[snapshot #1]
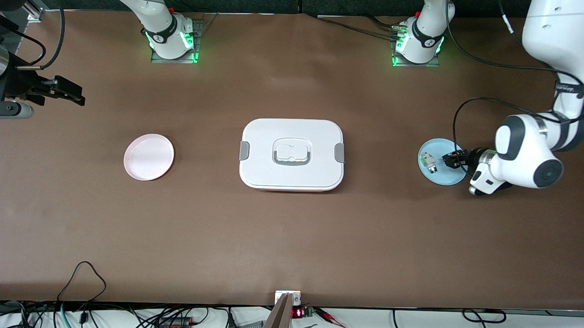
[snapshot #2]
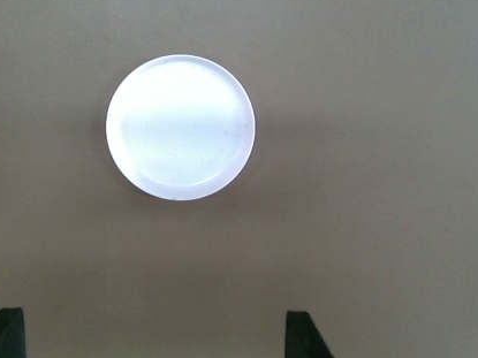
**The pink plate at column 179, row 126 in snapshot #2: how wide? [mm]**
185

